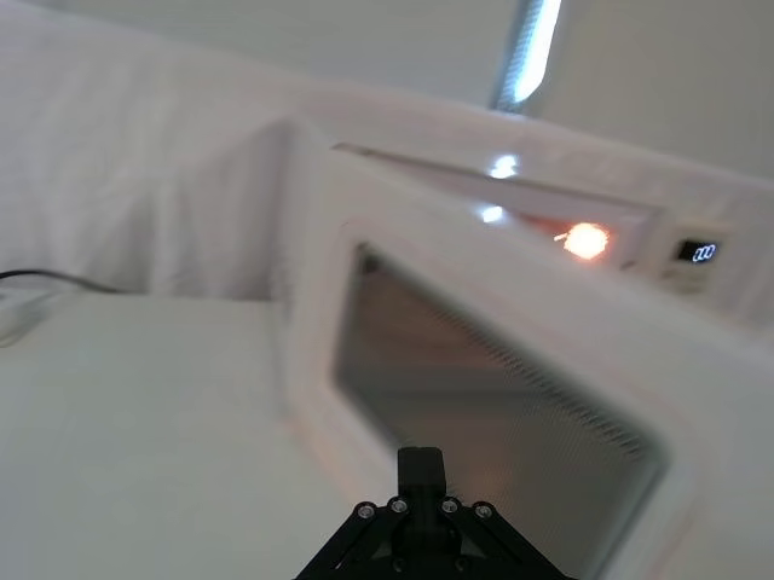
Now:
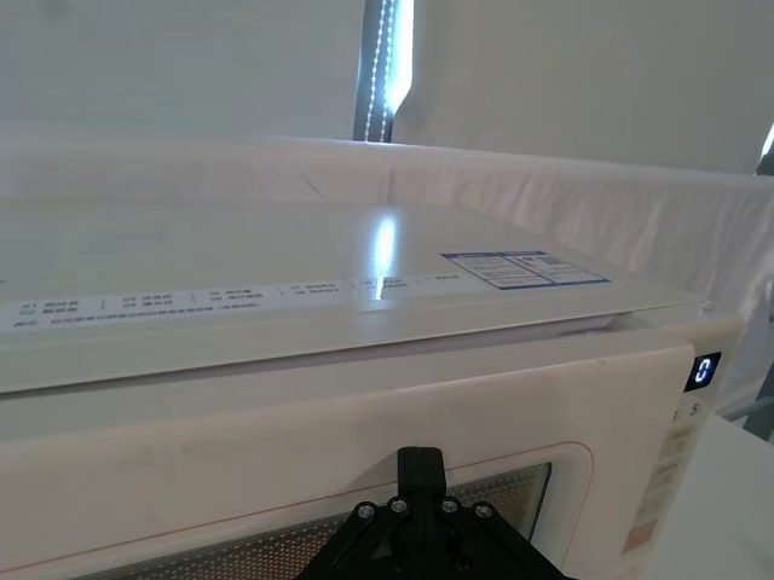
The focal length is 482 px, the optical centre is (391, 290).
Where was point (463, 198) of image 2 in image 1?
[567, 165]
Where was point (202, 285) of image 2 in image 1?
[453, 157]
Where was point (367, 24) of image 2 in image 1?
[512, 32]
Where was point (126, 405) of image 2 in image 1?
[461, 173]
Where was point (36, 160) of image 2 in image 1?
[327, 95]
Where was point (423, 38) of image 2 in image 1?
[552, 46]
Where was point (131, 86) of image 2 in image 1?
[348, 58]
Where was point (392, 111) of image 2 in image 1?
[518, 99]
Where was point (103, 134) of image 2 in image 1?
[361, 85]
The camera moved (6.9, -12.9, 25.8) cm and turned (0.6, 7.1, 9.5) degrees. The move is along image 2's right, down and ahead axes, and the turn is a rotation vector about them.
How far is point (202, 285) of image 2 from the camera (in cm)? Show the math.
Match in image 1: (453, 157)
Lens distortion: small
Without the rotation = (453, 157) rotated by (-0.6, -7.1, -9.5) degrees = (371, 160)
Shift in x = 371 - 202 = 169 px
Pixels from centre = 371 - 391 = -20 px
Depth = (focal length × move right - pixels from centre × move ahead) / shift = (482 × 6.9 - (-20) × 25.8) / 169 = (3325.8 - (-516)) / 169 = 3841.8 / 169 = 22.7 cm
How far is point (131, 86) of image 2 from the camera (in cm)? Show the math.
Match in image 1: (348, 58)
Lens distortion: small
Without the rotation = (348, 58) rotated by (-0.6, -7.1, -9.5) degrees = (249, 74)
Shift in x = 249 - 131 = 118 px
Pixels from centre = 249 - 391 = -142 px
Depth = (focal length × move right - pixels from centre × move ahead) / shift = (482 × 6.9 - (-142) × 25.8) / 118 = (3325.8 - (-3663.6)) / 118 = 6989.4 / 118 = 59.2 cm
